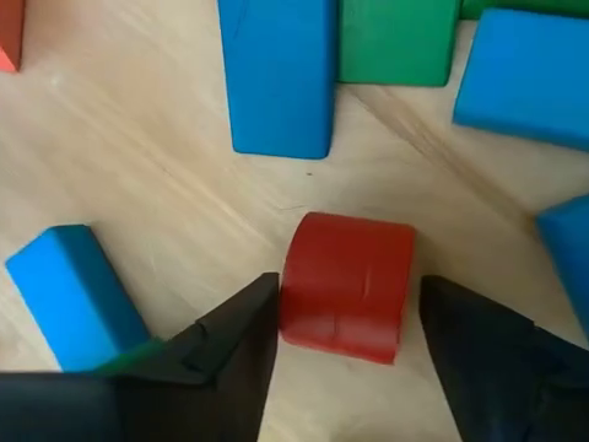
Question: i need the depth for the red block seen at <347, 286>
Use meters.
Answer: The camera is 0.092 meters from the red block seen at <347, 286>.

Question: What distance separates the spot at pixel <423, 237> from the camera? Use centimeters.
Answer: Around 10.5 centimeters.

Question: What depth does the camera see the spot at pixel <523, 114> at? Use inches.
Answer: About 3.3 inches.

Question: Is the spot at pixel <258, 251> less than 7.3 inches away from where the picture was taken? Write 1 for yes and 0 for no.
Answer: 1

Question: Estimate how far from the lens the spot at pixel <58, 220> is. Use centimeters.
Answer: Approximately 14.4 centimeters.

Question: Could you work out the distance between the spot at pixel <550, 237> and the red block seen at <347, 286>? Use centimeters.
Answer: roughly 4.7 centimeters

